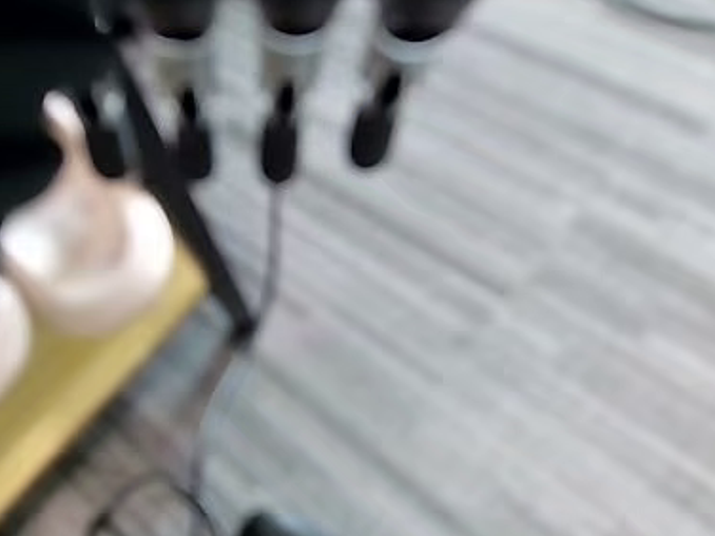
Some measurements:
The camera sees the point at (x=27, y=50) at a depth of 5 cm.
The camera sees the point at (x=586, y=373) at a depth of 66 cm.
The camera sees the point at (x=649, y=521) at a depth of 60 cm.
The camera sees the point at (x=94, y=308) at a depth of 29 cm.
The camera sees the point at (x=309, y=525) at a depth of 58 cm.
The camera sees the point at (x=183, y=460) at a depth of 61 cm.
